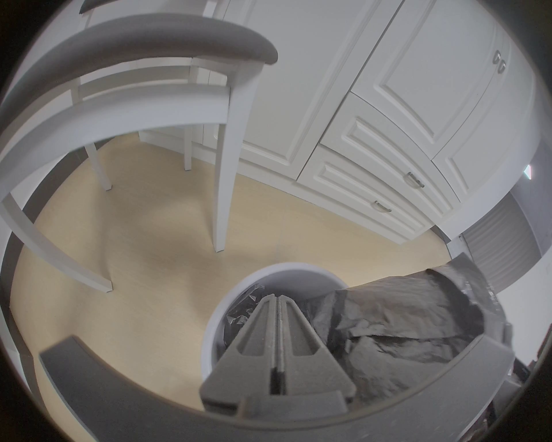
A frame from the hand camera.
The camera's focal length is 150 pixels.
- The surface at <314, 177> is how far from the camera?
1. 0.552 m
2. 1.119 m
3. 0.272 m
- 1
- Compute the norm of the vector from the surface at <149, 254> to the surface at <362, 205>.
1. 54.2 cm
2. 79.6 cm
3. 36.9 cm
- 2
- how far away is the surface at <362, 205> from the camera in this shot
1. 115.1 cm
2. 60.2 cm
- 2
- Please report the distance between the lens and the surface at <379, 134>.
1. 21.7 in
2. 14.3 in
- 2
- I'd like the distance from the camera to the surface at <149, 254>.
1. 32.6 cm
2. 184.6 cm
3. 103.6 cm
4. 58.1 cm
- 1
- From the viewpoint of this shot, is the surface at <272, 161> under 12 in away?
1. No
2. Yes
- 1
